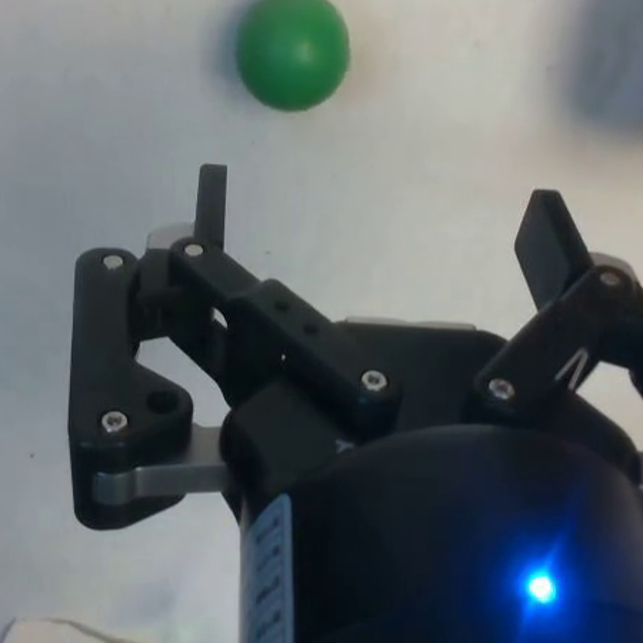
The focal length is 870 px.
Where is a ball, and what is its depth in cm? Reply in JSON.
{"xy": [293, 39], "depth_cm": 30.4}
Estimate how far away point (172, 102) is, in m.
0.36
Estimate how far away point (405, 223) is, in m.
0.40
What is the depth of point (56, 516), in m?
0.56
